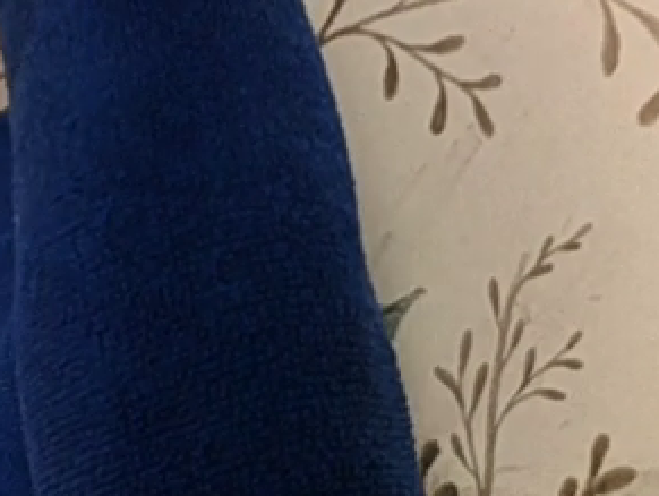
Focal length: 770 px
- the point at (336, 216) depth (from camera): 0.10 meters.
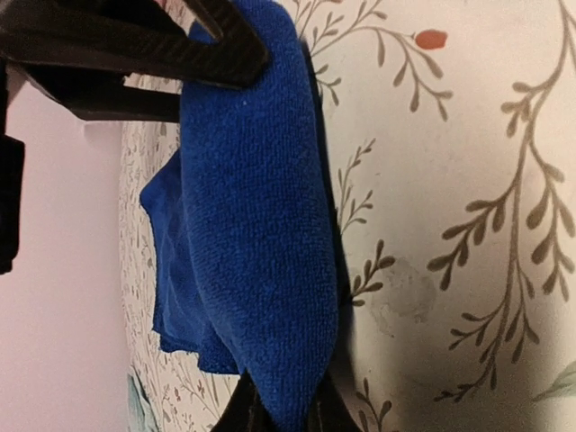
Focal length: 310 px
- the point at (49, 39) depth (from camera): 0.05 meters.
